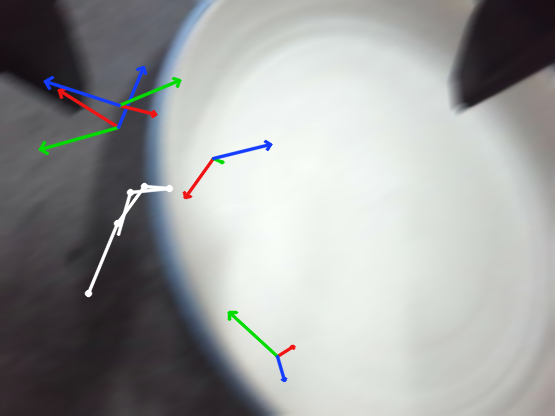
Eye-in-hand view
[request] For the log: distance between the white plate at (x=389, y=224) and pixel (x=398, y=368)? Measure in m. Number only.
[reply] 0.058
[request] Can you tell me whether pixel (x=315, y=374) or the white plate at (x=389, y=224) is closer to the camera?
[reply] pixel (x=315, y=374)
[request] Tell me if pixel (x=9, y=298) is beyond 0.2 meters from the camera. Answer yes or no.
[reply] no
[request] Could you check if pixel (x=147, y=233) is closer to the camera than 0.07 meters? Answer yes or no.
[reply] no
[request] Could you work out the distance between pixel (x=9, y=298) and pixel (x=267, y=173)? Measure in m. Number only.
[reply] 0.097
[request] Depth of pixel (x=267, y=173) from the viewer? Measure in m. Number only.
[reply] 0.194
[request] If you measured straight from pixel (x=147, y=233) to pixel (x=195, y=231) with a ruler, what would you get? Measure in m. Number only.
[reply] 0.016
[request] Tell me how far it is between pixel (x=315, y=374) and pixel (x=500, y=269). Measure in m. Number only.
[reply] 0.106
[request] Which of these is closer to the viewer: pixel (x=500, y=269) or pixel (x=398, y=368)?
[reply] pixel (x=398, y=368)
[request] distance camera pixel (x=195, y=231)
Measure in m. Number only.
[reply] 0.172
